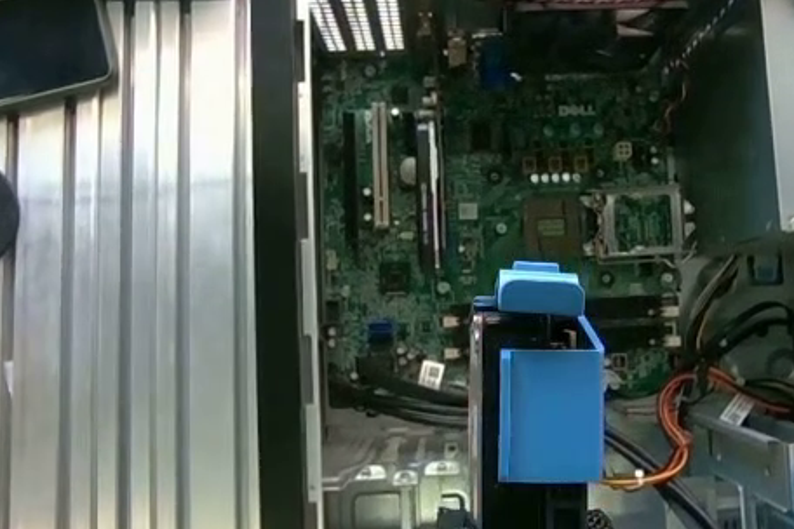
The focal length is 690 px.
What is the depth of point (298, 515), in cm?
30.4
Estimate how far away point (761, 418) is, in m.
0.450
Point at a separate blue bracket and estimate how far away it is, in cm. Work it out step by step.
Position in the image: (551, 388)
Edge pixels: (500, 374), (601, 372)
Span in the image = sqrt((601 - 500)**2 + (374 - 372)**2) = 101 px
Real span ~ 2.0 cm
Depth = focal length * real span / span in the image = 690 * 2.0 / 101 = 13.7 cm
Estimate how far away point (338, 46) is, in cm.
46.2
